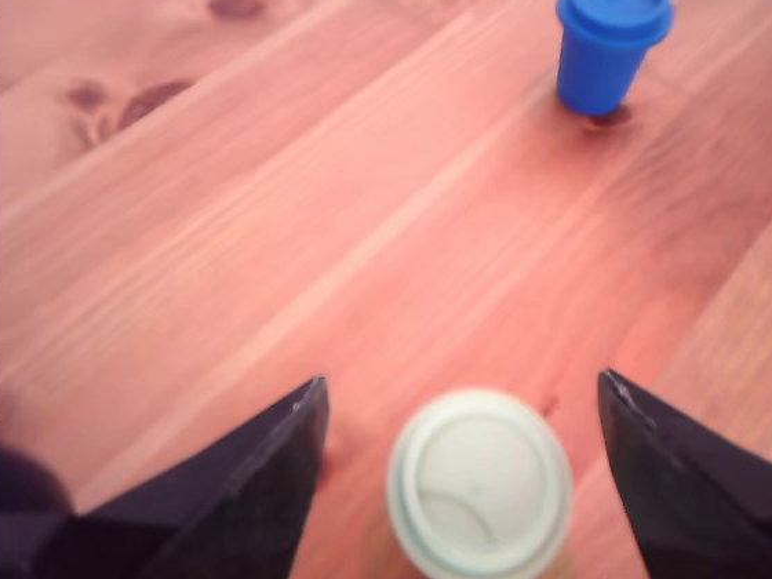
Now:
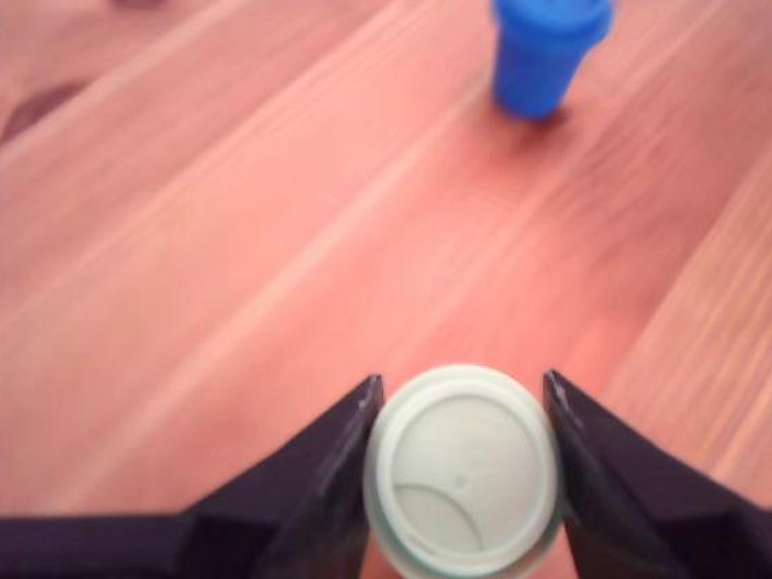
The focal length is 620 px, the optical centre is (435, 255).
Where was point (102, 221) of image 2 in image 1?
[202, 197]
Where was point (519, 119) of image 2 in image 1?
[582, 115]
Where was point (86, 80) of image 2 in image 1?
[191, 79]
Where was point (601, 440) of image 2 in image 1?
on the gripper
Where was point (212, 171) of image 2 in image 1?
[300, 157]
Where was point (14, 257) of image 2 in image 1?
[125, 225]
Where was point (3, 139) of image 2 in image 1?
[120, 127]
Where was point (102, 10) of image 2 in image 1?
[206, 20]
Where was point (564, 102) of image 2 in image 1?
[626, 101]
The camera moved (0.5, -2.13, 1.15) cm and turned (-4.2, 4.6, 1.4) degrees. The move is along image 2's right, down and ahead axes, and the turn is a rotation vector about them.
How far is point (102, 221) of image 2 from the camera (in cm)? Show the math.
Match in image 1: (202, 197)
Lens distortion: small
Without the rotation = (202, 197) rotated by (4.2, -4.6, -1.4) degrees = (139, 155)
Disparity in y = 155 - 221 = -66 px
Pixels from centre = 155 - 255 = -100 px
Depth = (focal length * move down - pixels from centre * move ahead) / disparity = (620 * (-2.13) - (-100) * 1.15) / (-66) = (-1320.6 - (-115)) / (-66) = -1205.6 / (-66) = 18.3 cm
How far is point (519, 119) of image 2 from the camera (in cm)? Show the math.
Match in image 1: (582, 115)
Lens distortion: small
Without the rotation = (582, 115) rotated by (4.2, -4.6, -1.4) degrees = (529, 66)
Disparity in y = 66 - 119 = -53 px
Pixels from centre = 66 - 255 = -189 px
Depth = (focal length * move down - pixels from centre * move ahead) / disparity = (620 * (-2.13) - (-189) * 1.15) / (-53) = (-1320.6 - (-217.35)) / (-53) = -1103.25 / (-53) = 20.8 cm
